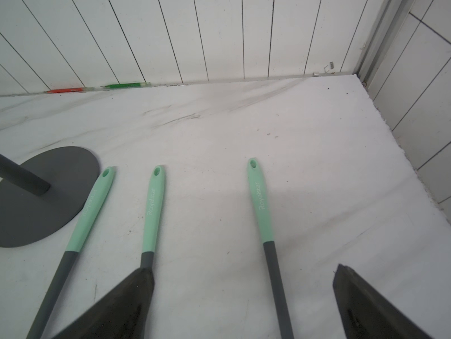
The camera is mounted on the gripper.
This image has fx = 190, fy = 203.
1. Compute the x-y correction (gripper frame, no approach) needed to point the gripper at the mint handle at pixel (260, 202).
right 0.8 inches, down 1.8 inches
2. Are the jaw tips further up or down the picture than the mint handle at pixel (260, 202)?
down
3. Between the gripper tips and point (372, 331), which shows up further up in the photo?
the gripper tips
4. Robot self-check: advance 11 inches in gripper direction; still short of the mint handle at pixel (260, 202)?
nope
